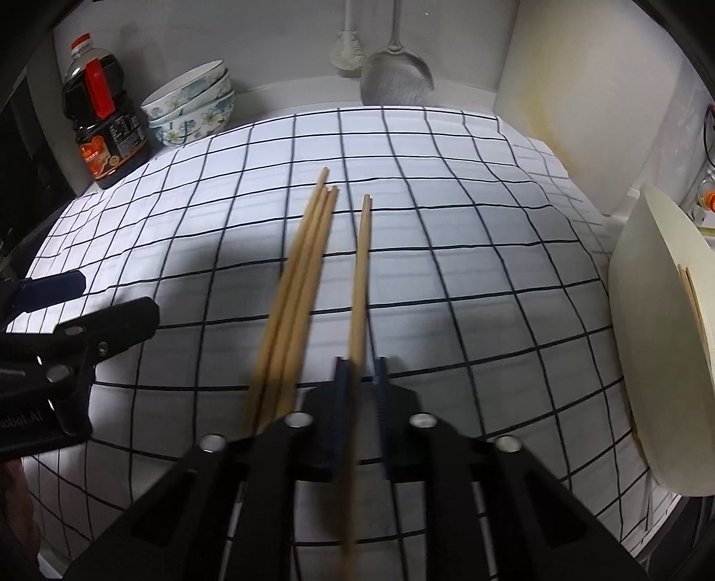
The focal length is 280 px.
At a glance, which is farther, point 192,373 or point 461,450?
point 192,373

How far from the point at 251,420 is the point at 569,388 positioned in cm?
17.2

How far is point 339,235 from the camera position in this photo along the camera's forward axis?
0.175 m

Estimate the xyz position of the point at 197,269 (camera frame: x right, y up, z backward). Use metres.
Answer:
(-0.108, 0.023, -0.162)

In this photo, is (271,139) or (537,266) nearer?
(537,266)

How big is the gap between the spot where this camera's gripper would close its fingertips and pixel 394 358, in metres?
0.020

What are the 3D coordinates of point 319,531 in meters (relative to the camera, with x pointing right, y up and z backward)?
(-0.017, -0.100, -0.089)

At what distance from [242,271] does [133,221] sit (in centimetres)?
16.4

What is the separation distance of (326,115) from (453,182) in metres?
0.154

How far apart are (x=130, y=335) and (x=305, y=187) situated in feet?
0.553

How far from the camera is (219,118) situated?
24.3 cm

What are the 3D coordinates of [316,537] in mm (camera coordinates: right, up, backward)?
(-19, -103, -87)

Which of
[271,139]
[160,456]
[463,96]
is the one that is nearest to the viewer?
[160,456]

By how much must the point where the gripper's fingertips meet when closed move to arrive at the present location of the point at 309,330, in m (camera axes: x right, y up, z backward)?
(-0.026, 0.023, -0.011)

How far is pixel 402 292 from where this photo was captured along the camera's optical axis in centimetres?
15.3

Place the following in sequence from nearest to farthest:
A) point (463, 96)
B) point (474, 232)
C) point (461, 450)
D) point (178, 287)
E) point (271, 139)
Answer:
point (461, 450) → point (178, 287) → point (474, 232) → point (271, 139) → point (463, 96)

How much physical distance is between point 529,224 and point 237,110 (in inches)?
15.62

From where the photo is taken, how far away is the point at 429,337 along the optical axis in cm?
13.9

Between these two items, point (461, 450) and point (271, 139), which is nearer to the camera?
point (461, 450)

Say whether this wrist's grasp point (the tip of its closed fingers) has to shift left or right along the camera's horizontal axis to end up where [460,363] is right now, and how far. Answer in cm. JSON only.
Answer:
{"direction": "right", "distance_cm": 5.1}

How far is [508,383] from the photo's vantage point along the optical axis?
0.124 metres

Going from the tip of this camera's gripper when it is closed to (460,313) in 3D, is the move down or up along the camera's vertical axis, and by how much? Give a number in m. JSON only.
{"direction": "up", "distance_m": 0.031}

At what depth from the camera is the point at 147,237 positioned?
7.07 inches

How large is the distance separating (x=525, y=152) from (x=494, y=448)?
12.67 inches

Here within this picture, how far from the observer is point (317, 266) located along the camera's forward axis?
0.522ft

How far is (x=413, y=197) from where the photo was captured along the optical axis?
0.644 feet

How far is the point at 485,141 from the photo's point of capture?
0.242 m
